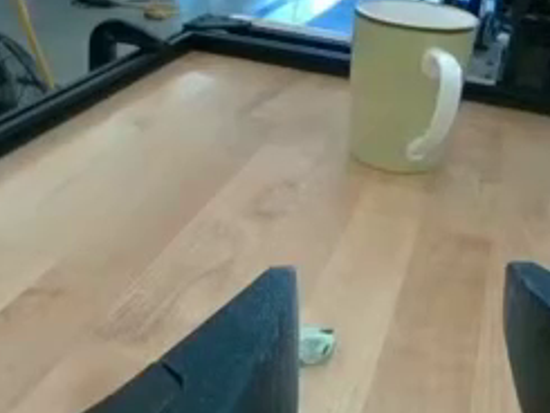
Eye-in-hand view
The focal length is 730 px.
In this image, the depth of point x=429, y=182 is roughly 55.2 centimeters.
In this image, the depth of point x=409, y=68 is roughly 51.5 centimeters.
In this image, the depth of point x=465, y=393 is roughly 34.7 centimeters.
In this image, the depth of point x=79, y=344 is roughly 36.3 centimeters.
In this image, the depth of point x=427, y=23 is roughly 50.8 centimeters.
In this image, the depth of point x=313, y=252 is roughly 45.1 centimeters.
